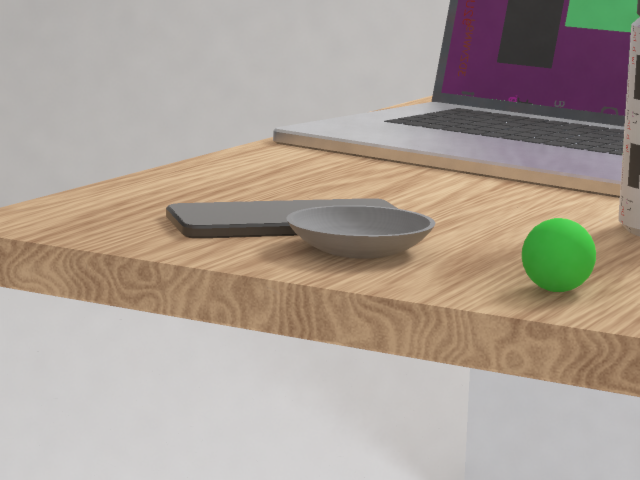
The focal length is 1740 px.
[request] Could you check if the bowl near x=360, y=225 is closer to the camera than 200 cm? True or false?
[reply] True
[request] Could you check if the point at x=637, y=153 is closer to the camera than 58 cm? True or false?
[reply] False
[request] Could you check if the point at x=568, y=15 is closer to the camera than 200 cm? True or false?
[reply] True
